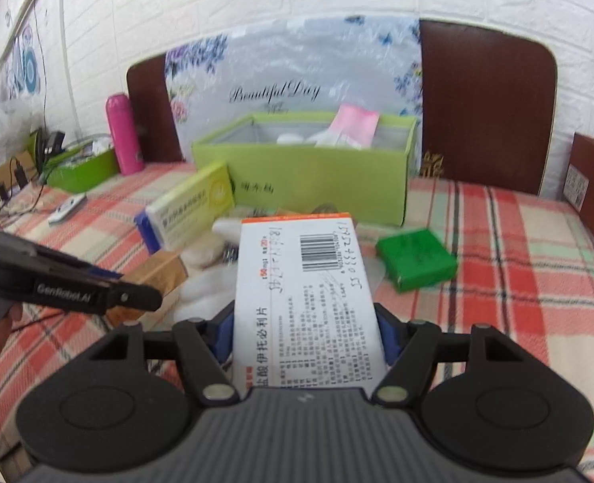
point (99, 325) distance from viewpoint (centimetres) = 23.8
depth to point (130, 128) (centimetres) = 57.8
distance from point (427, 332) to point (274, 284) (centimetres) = 7.1
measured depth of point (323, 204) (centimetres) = 34.1
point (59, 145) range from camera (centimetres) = 68.6
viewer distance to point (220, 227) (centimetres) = 25.0
